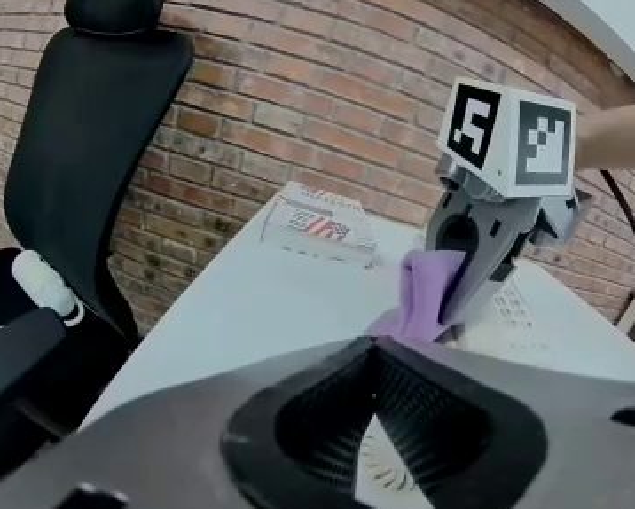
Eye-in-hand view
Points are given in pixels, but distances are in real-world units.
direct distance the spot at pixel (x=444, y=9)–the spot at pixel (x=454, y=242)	60 cm
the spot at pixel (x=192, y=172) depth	64 cm
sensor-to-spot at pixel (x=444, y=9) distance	41 cm
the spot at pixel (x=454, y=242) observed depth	23 cm
